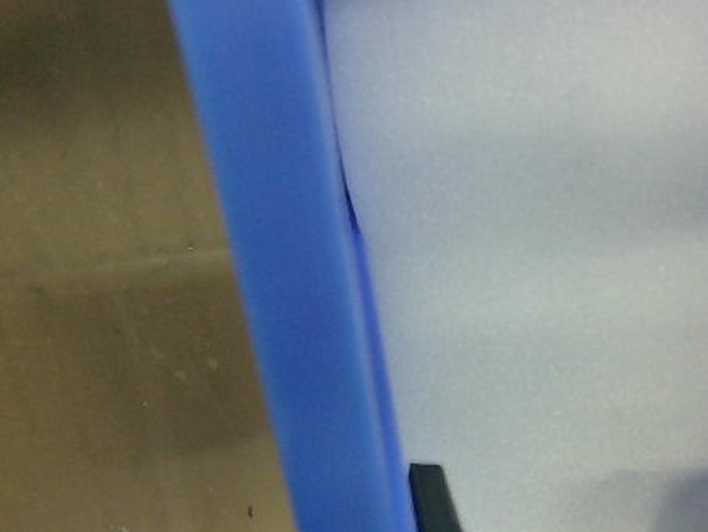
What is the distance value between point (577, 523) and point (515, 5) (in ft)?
0.733

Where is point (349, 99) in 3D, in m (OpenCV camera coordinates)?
(-0.002, -0.055, 0.246)

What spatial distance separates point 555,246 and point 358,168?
8.0 cm

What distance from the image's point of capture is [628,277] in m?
0.285

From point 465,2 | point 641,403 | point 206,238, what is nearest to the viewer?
point 465,2

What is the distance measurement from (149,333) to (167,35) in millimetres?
112

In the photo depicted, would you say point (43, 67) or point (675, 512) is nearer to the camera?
point (43, 67)

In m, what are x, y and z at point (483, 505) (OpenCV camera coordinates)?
(0.056, 0.104, 0.322)

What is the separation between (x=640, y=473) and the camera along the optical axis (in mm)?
325

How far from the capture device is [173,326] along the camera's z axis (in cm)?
28.5

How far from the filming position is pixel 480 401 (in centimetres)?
30.1

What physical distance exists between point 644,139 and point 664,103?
0.014 m

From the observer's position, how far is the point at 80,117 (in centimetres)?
24.8

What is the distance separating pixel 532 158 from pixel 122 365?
0.175 meters

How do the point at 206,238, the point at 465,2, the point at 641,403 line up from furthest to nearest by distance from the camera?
the point at 641,403 → the point at 206,238 → the point at 465,2

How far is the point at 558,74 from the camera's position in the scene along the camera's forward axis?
0.255m

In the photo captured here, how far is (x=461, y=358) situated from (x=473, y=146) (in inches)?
3.33

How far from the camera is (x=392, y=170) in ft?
0.849

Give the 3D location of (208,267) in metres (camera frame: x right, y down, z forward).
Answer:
(-0.055, 0.001, 0.277)

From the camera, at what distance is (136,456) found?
307 mm

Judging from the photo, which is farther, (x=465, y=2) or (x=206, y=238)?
(x=206, y=238)

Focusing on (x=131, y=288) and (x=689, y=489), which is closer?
(x=131, y=288)

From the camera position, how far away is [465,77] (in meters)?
0.250
